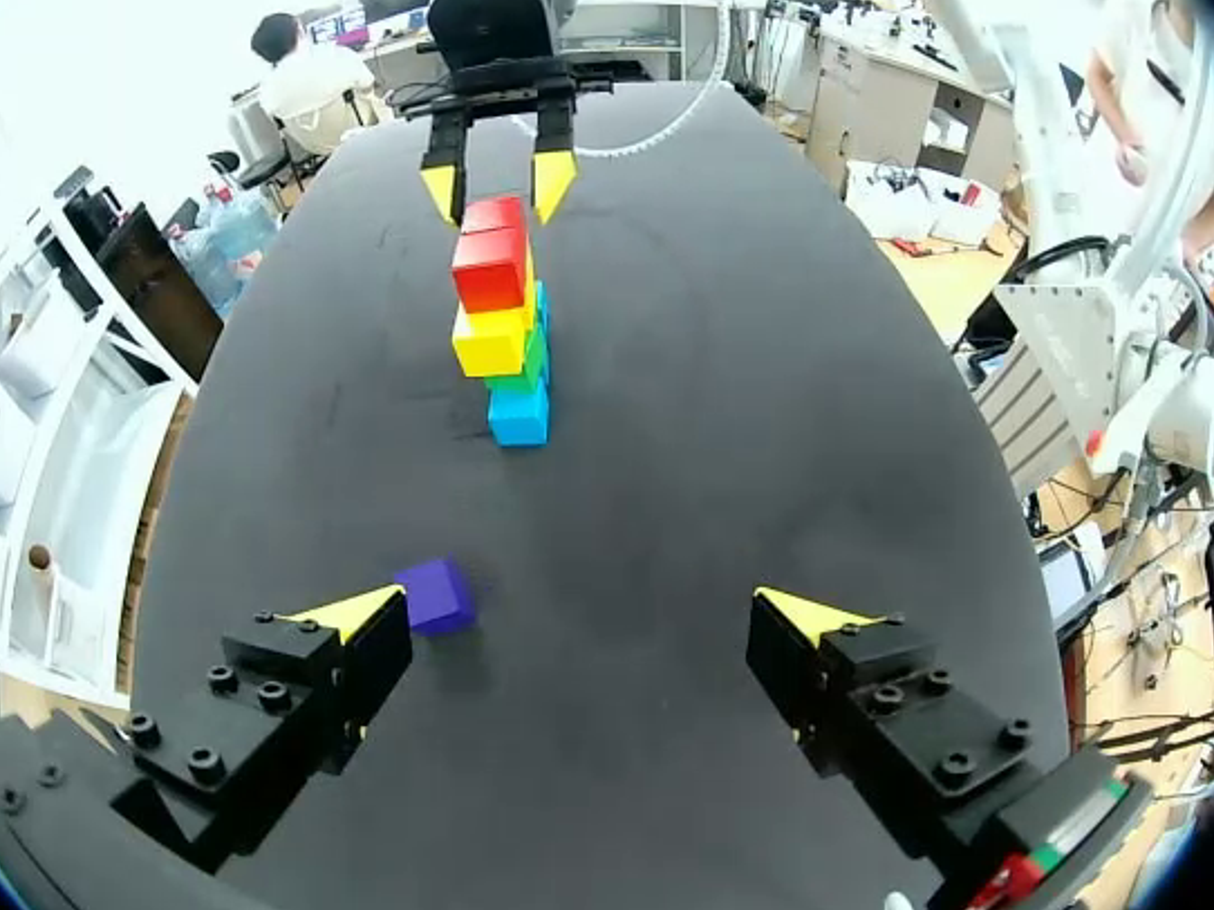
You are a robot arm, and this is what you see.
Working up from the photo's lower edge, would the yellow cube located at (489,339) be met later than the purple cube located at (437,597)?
yes
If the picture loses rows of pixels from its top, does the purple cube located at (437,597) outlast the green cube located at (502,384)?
yes
